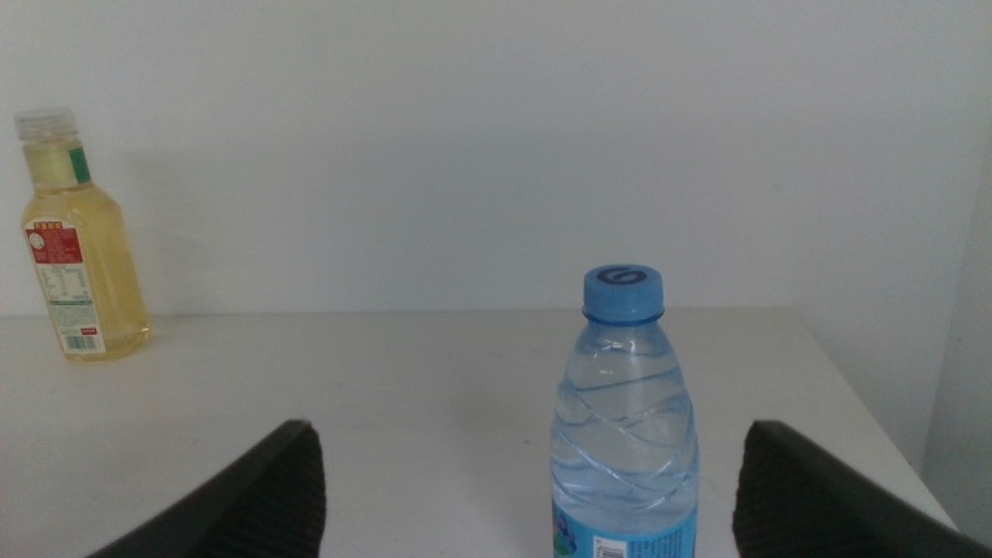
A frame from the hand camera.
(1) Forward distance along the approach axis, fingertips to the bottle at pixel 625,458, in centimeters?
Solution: That'd be 13.7 centimeters.
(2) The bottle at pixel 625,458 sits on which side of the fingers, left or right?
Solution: I'd say right.
